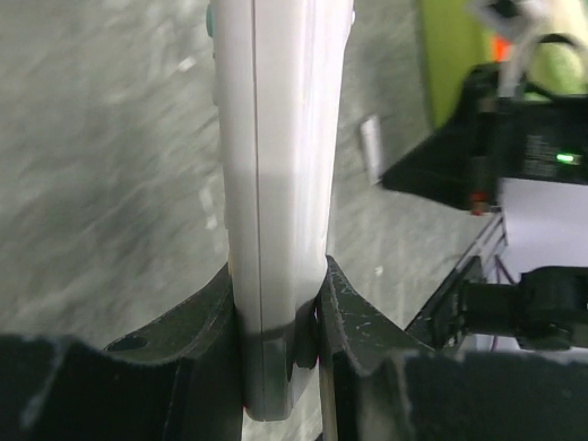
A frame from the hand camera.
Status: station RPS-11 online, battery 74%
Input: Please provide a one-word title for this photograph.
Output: Robotics
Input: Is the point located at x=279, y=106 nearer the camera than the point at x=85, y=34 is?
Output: Yes.
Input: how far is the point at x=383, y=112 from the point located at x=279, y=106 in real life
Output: 14.4 inches.
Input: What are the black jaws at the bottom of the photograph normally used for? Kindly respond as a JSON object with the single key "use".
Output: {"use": "gripping and holding objects"}
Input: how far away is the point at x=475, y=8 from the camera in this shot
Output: 11.0 inches.
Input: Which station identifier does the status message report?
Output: RPS-11
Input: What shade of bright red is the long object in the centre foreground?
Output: It is white, not red.
